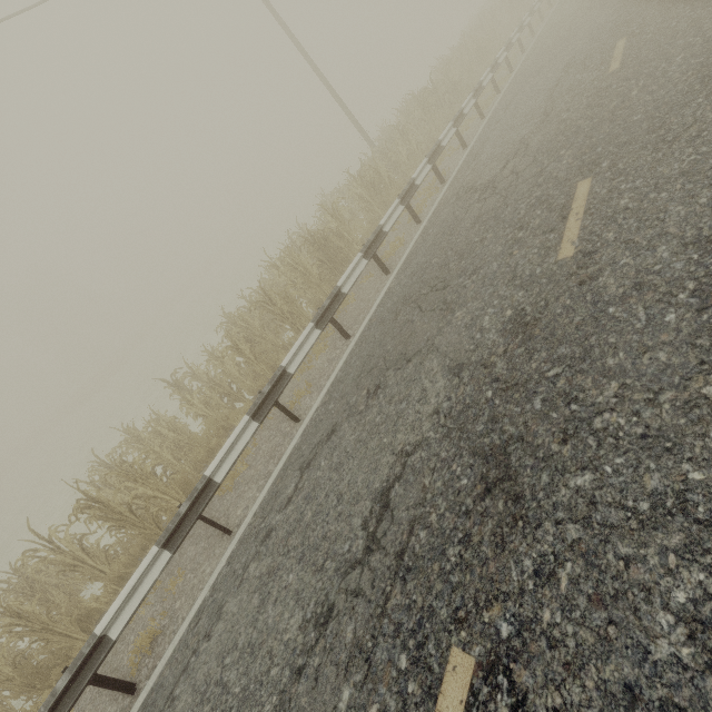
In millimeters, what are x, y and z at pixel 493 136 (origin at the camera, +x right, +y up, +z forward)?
(3636, 5815, 9422)

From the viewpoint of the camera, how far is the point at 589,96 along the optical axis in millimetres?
6977

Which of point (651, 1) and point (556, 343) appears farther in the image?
point (651, 1)

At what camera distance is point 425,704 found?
2.28 metres

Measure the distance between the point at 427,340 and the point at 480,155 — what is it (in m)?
6.77

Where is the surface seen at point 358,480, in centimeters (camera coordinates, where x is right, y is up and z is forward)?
(3, -142, 407)

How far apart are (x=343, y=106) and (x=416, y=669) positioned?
779 inches

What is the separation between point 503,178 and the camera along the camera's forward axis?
7.06m

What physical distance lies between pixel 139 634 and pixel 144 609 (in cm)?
41

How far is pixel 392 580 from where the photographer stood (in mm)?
2990

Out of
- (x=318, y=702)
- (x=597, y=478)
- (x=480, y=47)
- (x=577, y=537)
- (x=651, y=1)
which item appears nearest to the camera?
(x=577, y=537)

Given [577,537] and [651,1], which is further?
[651,1]

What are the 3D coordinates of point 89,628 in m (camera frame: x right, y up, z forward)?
(-4.65, -4.75, 6.22)

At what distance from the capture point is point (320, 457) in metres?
4.88

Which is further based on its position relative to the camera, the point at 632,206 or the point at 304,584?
the point at 632,206

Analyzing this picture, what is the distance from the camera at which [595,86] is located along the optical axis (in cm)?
709

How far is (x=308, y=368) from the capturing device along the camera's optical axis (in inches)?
299

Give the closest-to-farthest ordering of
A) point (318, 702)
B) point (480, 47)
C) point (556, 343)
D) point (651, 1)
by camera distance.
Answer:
point (318, 702) < point (556, 343) < point (651, 1) < point (480, 47)

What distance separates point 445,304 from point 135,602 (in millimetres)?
5659
